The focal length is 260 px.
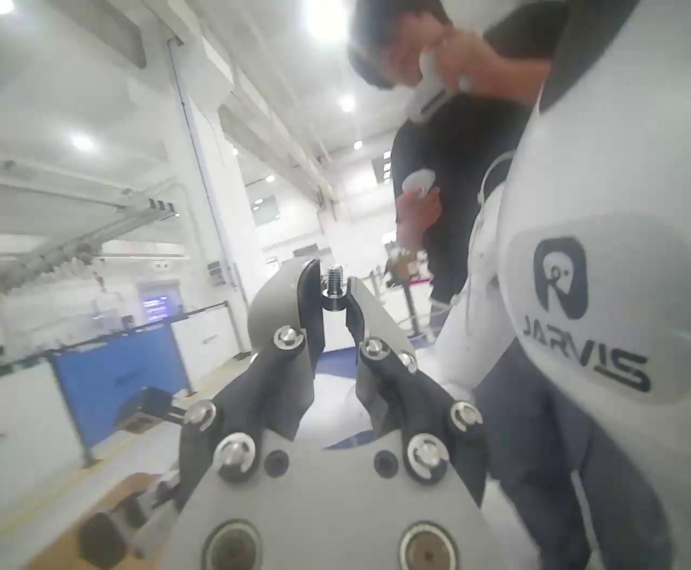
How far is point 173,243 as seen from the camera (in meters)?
5.259

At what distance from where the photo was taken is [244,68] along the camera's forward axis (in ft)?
15.882

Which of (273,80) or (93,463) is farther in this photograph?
(273,80)

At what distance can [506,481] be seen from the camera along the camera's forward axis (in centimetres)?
62.3

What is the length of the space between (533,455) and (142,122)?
6.230 m

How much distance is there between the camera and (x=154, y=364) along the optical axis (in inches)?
122.74

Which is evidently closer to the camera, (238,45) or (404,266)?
(404,266)

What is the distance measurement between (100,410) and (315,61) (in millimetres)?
6541

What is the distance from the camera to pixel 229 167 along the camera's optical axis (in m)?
5.024

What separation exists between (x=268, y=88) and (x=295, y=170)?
223.1cm

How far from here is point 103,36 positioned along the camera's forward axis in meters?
3.184

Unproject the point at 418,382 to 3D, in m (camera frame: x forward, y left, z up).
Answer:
(0.080, -0.026, -0.030)

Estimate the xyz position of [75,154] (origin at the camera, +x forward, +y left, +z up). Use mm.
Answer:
(3835, 4198, 2102)

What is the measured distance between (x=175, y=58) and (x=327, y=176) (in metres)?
4.717

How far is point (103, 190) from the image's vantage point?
4.170 metres

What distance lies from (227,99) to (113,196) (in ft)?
9.753

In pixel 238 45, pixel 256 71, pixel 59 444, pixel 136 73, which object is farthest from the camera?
pixel 256 71

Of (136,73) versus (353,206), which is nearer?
(136,73)

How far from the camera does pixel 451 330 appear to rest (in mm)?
385

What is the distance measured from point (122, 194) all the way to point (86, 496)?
4578 mm

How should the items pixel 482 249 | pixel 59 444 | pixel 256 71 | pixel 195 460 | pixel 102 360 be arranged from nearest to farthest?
pixel 195 460 < pixel 482 249 < pixel 59 444 < pixel 102 360 < pixel 256 71

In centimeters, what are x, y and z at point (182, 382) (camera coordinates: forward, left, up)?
(341.3, 206.1, -131.3)

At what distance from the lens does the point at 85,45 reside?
3.064 meters
